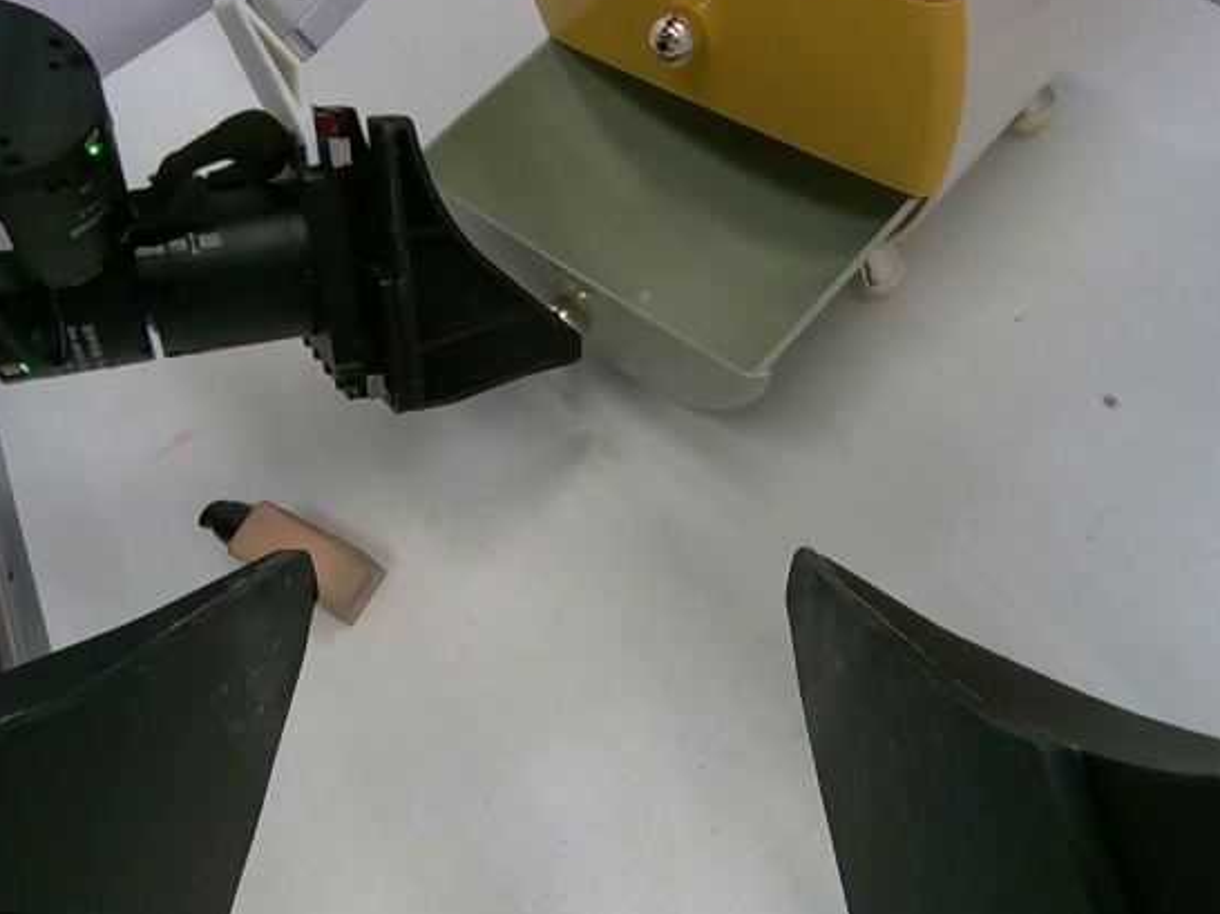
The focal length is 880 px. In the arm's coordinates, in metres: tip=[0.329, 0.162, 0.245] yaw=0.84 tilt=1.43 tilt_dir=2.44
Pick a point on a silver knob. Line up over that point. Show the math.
Silver knob: at (671, 34)
Where the gripper would land: (705, 814)
Offset right in the image ≈ 0.023 m (as if seen from straight overhead; perspective puts the point's pixel left of the landing spot)
Offset up in the image ≈ 0.261 m
Image right, in the arm's axes = (cos(yaw), sin(yaw)) = (cos(0.84), sin(0.84)) = (0.667, 0.745)
Image up, in the arm's axes = (-sin(yaw), cos(yaw)) = (-0.745, 0.667)
Move = offset right × image right + offset up × image up = 0.023 × (0.667, 0.745) + 0.261 × (-0.745, 0.667) = (-0.179, 0.191) m
New position = tip + move = (0.329, 0.162) + (-0.179, 0.191) = (0.150, 0.353) m
Distance to move = √((-0.179)² + 0.191²) = 0.262 m
Lined up to begin with (within 0.02 m)? 0.262 ≥ 0.02, so no
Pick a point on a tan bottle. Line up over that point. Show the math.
Tan bottle: at (260, 530)
Where the gripper would land: (705, 814)
Offset right in the image ≈ -0.201 m
Offset up in the image ≈ 0.131 m
Image right, in the arm's axes = (cos(yaw), sin(yaw)) = (cos(0.84), sin(0.84)) = (0.667, 0.745)
Image up, in the arm's axes = (-sin(yaw), cos(yaw)) = (-0.745, 0.667)
Move = offset right × image right + offset up × image up = -0.201 × (0.667, 0.745) + 0.131 × (-0.745, 0.667) = (-0.232, -0.062) m
New position = tip + move = (0.329, 0.162) + (-0.232, -0.062) = (0.097, 0.100) m
Distance to move = √((-0.232)² + (-0.062)²) = 0.240 m
Lined up to begin with (within 0.02 m)? 0.240 ≥ 0.02, so no
